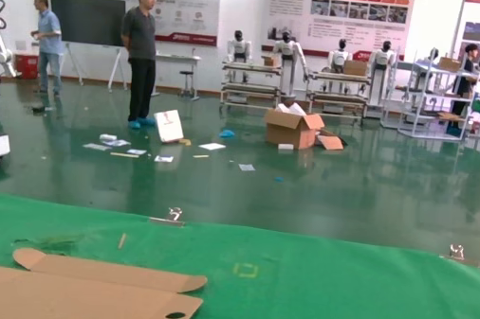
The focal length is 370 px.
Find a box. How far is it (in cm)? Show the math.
Position in the image: (286, 129)
Edge pixels: (266, 126), (315, 132)
Size in the image = √((315 - 266)² + (132 - 126)²) = 49 px
True size ≈ 55.2 cm
Depth = focal length × true size / size in the image = 370 × 55.2 / 49 = 416.8 cm
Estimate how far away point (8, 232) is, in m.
0.660
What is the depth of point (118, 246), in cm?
65.6
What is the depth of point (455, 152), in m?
4.573
